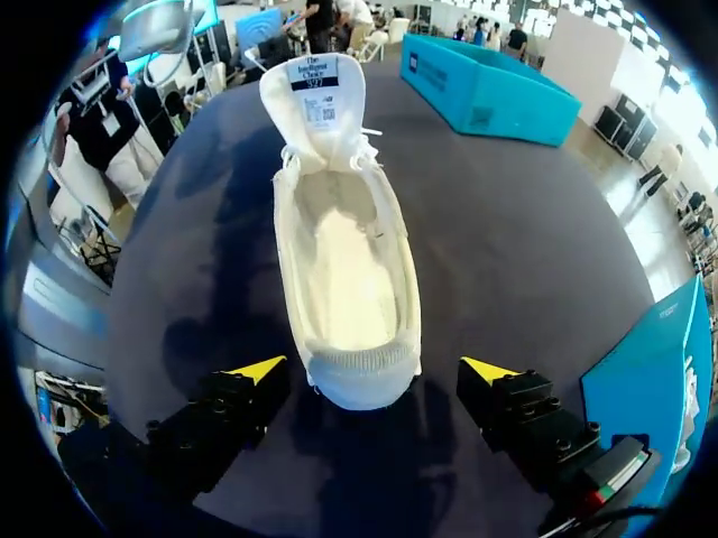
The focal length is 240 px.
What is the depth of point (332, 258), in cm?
21.2
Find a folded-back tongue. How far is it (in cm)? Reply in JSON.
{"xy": [314, 107], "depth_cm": 13.9}
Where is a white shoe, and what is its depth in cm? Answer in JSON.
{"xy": [342, 280], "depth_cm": 20.6}
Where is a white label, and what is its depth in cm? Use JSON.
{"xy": [312, 76], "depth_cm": 11.6}
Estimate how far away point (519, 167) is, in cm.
30.7
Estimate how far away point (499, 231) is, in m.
0.25
